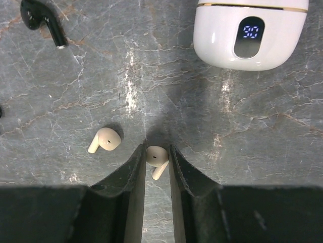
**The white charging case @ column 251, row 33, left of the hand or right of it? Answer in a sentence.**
To line up with the white charging case @ column 251, row 33, the gripper must shift right.

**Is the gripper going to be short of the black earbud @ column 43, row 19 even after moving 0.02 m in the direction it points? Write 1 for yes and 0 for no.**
1

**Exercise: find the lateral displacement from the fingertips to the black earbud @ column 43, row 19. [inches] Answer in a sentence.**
The horizontal offset in the image from the tool tip to the black earbud @ column 43, row 19 is 2.8 in to the left.

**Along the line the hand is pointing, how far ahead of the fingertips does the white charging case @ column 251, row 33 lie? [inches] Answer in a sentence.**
The forward distance from the fingertips along the gripper's axis to the white charging case @ column 251, row 33 is 0.5 in.

